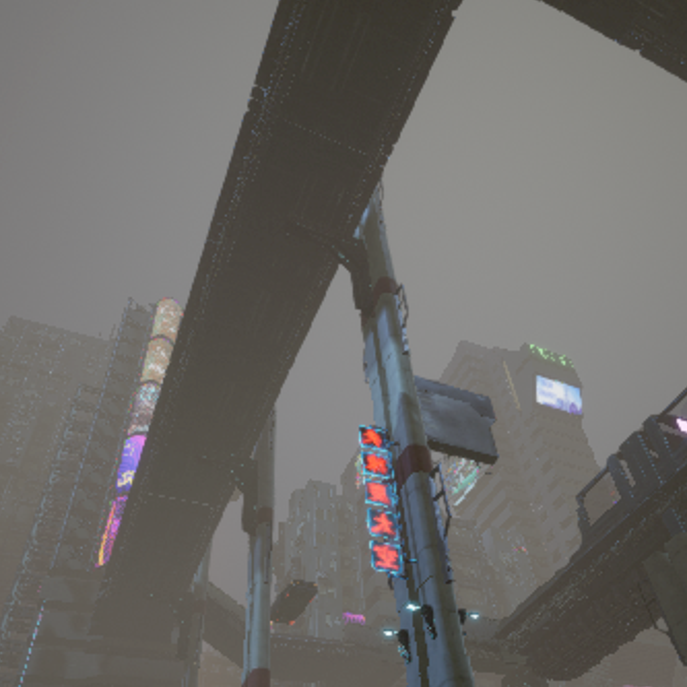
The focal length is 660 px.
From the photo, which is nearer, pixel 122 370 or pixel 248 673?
pixel 248 673

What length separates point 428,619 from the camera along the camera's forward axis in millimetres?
15256

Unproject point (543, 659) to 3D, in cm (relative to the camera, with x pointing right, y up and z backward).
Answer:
(981, -1550, -2999)

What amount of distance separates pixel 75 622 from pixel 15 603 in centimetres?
1281

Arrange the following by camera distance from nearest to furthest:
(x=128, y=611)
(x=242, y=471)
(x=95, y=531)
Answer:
(x=242, y=471) → (x=128, y=611) → (x=95, y=531)

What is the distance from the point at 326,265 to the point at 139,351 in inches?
1998

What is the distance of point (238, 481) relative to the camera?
37180 mm

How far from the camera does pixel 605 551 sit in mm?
26820

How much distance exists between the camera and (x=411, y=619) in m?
16.3

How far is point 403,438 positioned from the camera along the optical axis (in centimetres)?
2001

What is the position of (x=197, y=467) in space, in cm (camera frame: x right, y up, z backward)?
(-849, -750, -3882)

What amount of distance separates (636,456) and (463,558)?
49750mm

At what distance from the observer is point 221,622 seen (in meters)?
48.8

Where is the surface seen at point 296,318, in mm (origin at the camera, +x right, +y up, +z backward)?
(-2184, 968, -32564)

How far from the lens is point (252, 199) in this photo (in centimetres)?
2871

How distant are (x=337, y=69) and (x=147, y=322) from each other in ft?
196

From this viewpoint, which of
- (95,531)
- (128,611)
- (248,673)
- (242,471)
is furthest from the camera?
(95,531)

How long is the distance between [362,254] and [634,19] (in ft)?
43.4

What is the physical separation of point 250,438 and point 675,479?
22938mm

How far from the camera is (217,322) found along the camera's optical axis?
32.5m

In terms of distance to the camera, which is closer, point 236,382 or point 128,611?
point 236,382

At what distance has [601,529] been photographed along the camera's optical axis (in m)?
27.3

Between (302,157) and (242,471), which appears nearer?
(302,157)
